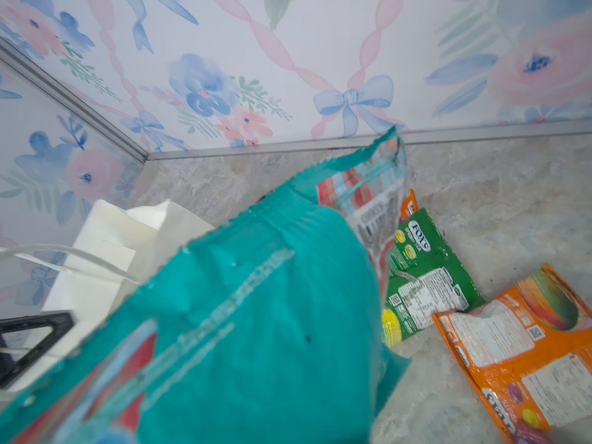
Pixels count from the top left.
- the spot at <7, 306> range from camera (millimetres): 557
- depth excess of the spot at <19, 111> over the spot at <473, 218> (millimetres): 196
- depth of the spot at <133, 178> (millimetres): 807
